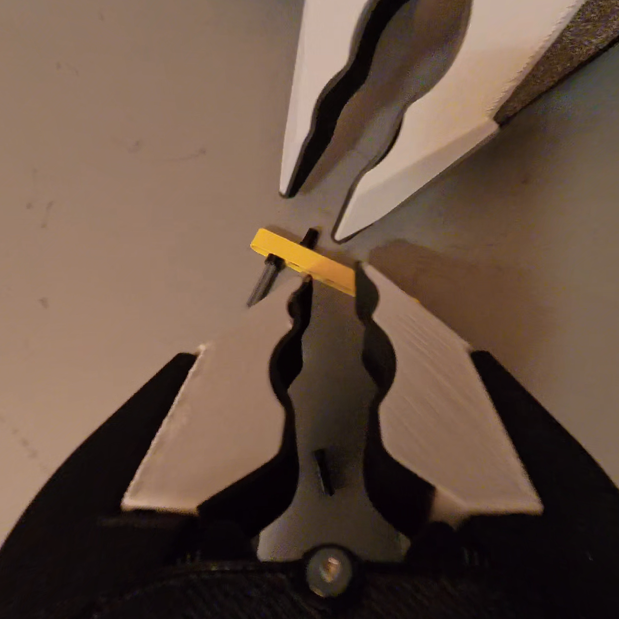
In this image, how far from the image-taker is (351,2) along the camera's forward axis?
0.121 metres

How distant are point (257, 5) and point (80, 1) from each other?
3.10 inches

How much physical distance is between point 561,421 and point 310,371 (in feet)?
0.338

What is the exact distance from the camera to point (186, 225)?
0.169 m

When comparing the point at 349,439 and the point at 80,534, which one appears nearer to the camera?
the point at 80,534

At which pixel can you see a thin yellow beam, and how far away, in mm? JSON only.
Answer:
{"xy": [313, 263], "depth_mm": 159}

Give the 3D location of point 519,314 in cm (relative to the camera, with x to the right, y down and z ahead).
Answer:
(9.0, 0.2, 16.5)

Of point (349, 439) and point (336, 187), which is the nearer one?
point (349, 439)

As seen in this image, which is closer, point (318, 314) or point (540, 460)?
point (540, 460)

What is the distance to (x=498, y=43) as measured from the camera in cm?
10.6

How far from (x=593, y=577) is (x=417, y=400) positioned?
3.8cm

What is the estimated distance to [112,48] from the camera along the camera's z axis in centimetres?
18.7

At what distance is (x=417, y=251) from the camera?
170 mm

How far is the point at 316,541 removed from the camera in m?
0.142

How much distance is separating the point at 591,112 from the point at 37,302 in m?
0.260

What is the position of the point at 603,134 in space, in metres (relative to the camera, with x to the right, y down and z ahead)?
(0.144, -0.085, 0.188)

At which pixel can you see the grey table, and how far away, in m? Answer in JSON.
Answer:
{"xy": [90, 86], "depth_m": 0.182}

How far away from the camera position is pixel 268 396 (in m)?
0.084

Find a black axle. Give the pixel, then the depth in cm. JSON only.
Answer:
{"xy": [266, 278], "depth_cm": 16.2}

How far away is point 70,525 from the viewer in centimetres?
6.3
